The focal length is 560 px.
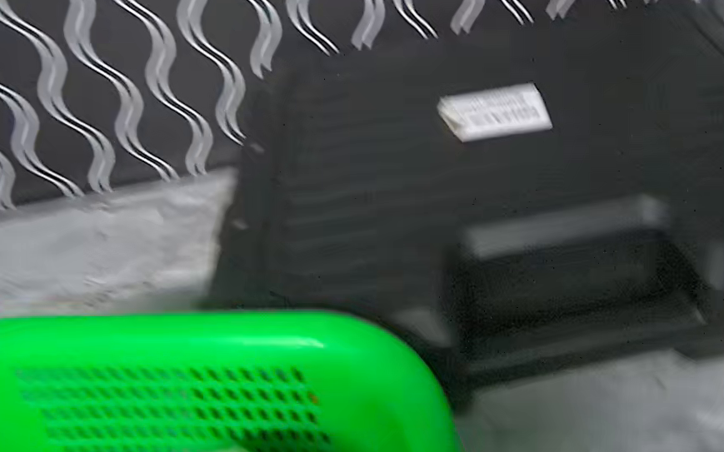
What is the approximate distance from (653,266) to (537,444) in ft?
0.35

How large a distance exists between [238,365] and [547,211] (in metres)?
0.16

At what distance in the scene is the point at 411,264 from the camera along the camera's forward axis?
285mm

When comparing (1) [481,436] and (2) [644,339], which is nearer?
(2) [644,339]

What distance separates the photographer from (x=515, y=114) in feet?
1.15

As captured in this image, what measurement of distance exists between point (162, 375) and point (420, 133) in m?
0.19

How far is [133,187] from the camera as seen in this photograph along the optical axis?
20.94 inches

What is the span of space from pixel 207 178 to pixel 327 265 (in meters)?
0.25

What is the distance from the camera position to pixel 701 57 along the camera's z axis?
1.116 ft

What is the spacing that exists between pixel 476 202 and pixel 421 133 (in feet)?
0.24

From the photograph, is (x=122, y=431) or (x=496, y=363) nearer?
(x=496, y=363)

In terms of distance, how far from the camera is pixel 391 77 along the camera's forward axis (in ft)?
1.37

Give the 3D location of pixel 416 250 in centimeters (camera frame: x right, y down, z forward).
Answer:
(3.0, 1.1, 29.0)

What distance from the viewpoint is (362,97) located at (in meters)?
0.41

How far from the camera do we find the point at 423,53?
43.3 centimetres

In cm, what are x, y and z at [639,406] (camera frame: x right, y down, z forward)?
(14.8, 9.0, 28.2)

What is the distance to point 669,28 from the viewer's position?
1.232ft

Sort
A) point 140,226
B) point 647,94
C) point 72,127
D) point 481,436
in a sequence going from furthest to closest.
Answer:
point 72,127
point 140,226
point 647,94
point 481,436

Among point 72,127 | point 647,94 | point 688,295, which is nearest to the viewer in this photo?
point 688,295

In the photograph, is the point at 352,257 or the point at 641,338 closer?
the point at 641,338

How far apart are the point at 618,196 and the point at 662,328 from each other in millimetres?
68

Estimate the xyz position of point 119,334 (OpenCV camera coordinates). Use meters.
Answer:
(-0.100, 0.042, 0.278)

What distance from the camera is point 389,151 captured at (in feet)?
1.16
